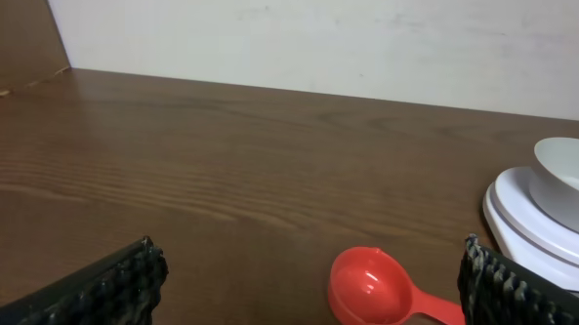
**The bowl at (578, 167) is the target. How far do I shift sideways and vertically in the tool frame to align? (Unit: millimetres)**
274 right / 87 down

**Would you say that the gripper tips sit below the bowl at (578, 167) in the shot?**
yes

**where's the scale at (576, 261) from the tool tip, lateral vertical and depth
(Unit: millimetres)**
220 right / 127 down / 125 forward

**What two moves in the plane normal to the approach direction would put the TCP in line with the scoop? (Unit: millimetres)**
48 right / 142 down

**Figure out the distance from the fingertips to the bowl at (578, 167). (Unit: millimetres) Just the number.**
359

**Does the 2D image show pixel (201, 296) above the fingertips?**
no

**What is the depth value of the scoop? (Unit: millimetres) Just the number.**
250

